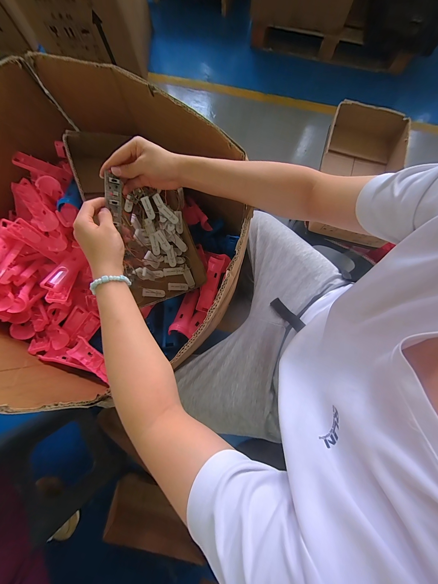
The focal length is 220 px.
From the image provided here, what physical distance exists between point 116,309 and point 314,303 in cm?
40.2

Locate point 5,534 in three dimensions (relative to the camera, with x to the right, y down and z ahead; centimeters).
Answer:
(-50.1, 56.7, 51.1)

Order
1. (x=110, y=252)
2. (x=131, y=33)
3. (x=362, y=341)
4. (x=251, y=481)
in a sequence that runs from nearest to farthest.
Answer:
1. (x=251, y=481)
2. (x=362, y=341)
3. (x=110, y=252)
4. (x=131, y=33)

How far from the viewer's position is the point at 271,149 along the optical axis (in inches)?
52.83

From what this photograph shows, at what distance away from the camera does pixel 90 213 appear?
34.6cm

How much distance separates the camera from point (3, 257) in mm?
514

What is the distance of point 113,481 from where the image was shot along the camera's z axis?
86.2 cm

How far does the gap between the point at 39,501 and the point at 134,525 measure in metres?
0.543

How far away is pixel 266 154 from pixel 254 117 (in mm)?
252

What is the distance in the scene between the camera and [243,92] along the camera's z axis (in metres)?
1.440

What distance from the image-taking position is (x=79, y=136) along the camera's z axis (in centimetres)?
50.2

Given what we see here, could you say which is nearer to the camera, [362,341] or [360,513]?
[360,513]

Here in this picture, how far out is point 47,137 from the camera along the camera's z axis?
605mm

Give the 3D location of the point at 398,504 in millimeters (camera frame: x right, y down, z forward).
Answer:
(112, 132, 136)

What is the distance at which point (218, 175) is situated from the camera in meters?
0.371

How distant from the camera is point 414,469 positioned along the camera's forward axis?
140 millimetres

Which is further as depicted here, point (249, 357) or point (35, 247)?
point (35, 247)

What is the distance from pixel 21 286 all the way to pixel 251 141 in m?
1.388

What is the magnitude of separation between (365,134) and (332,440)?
891 millimetres

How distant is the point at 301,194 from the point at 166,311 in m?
0.424

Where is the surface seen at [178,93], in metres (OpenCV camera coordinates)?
(-0.285, -1.396, 1.539)

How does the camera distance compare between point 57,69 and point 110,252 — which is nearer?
point 110,252

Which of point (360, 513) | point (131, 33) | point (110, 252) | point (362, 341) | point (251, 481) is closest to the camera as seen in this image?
point (360, 513)
